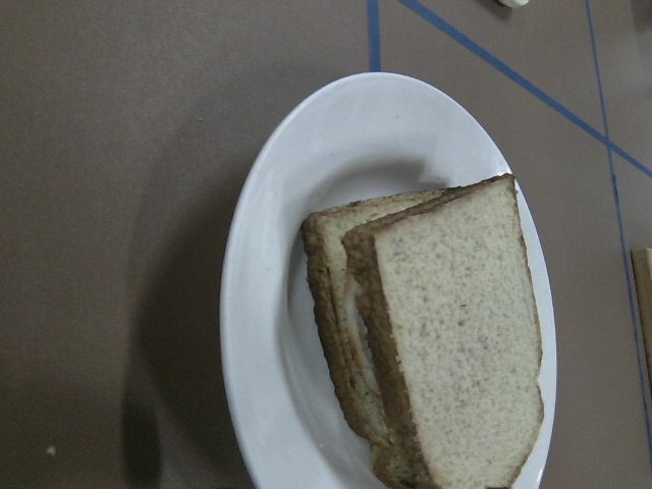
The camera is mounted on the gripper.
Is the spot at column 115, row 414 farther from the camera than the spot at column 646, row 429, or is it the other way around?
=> spot at column 646, row 429
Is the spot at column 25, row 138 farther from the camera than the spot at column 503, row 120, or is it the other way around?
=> spot at column 503, row 120
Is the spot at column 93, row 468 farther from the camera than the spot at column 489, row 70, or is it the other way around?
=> spot at column 489, row 70
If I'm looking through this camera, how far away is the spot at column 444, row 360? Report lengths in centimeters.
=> 19.3
